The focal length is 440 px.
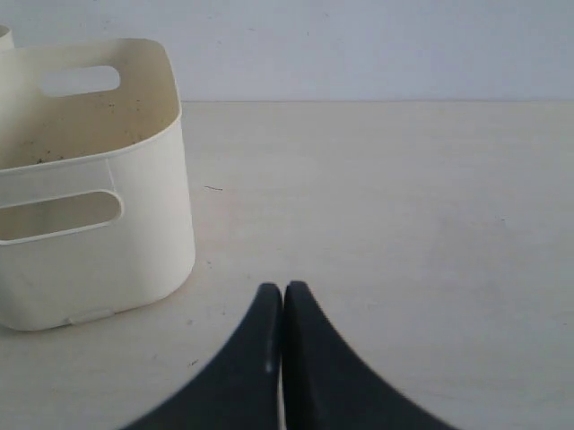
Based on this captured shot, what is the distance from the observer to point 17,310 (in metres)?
0.31

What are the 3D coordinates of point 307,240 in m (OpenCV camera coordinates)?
(0.019, 0.040, 0.401)

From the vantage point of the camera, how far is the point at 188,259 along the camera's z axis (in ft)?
1.19

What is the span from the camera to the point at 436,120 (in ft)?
1.94

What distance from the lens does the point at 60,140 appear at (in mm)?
438

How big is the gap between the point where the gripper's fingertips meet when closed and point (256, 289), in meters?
0.24

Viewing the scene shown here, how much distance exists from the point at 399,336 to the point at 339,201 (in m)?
0.17

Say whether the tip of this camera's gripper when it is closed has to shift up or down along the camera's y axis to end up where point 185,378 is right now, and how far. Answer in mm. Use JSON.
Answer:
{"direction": "down", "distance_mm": 89}

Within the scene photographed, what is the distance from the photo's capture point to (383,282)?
0.36 m

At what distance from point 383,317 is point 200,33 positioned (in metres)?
0.47

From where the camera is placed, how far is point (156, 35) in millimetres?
620

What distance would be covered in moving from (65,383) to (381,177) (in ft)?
1.13

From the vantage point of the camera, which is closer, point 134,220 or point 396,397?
point 396,397

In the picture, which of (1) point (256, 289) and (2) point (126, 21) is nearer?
(1) point (256, 289)

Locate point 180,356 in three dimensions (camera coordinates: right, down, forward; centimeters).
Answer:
(-7.3, 11.1, 30.9)

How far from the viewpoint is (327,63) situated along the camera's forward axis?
0.63 metres

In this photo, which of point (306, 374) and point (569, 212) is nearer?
point (306, 374)

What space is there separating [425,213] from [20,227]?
1.265 ft

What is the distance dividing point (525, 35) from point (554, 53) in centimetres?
5.1

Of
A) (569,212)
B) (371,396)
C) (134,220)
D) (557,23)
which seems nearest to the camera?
(371,396)

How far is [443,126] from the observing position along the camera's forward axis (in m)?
0.57

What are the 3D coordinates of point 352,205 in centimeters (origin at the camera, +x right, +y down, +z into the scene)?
(6.6, 0.9, 44.1)

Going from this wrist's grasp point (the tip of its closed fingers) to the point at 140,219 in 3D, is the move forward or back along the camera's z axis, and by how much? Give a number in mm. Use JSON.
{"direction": "forward", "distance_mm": 183}

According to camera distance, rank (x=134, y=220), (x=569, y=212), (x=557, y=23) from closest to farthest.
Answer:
1. (x=134, y=220)
2. (x=569, y=212)
3. (x=557, y=23)

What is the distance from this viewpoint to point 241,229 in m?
0.42

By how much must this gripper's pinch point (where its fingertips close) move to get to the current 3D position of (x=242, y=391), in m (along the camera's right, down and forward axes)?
(-0.006, -0.002, -0.052)

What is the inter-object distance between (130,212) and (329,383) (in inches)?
9.94
